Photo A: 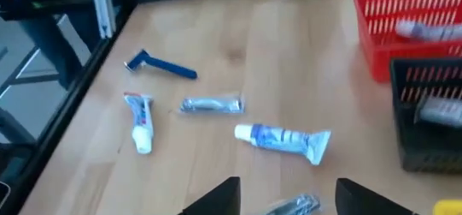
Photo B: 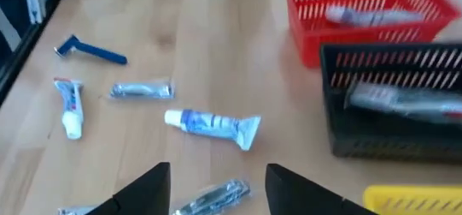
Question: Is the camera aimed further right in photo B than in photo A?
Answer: Yes.

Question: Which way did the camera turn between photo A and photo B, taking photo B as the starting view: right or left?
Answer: Left.

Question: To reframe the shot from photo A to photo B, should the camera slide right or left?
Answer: Right.

